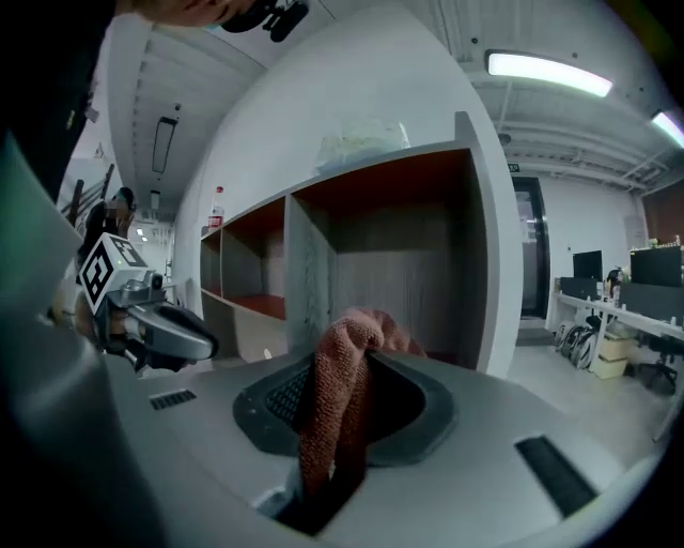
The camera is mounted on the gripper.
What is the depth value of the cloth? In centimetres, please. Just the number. 8.2
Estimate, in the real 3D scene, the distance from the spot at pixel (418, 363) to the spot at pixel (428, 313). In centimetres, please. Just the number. 20.9
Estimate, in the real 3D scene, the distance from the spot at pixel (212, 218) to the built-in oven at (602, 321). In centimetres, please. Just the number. Not in view.
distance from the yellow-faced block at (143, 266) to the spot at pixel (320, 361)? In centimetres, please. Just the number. Not in the image.
